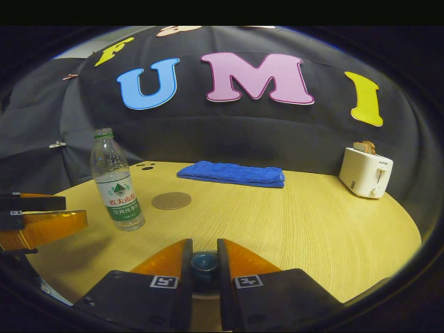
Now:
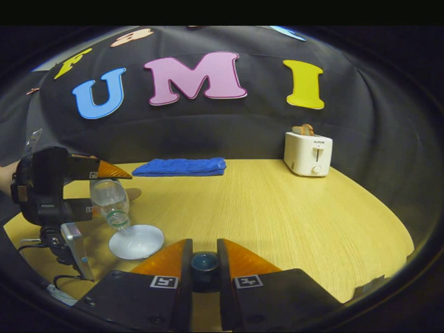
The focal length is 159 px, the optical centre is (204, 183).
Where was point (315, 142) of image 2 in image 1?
[380, 163]
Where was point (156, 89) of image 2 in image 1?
[215, 84]
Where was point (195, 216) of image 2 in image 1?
[262, 238]
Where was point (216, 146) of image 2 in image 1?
[272, 155]
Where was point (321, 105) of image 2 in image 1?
[380, 122]
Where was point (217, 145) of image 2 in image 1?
[273, 154]
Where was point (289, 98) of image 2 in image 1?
[353, 111]
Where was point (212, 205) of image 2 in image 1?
[279, 224]
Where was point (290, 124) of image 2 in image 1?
[351, 140]
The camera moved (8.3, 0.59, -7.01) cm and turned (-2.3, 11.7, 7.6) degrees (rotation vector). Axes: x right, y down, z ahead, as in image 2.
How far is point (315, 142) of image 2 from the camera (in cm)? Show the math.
Same point in image 1: (380, 163)
Lens distortion: too large to triangulate
Depth by eye ≈ 40.6 cm
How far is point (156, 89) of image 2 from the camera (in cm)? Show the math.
Same point in image 1: (215, 84)
Lens distortion: too large to triangulate
Depth by eye ≈ 53.7 cm
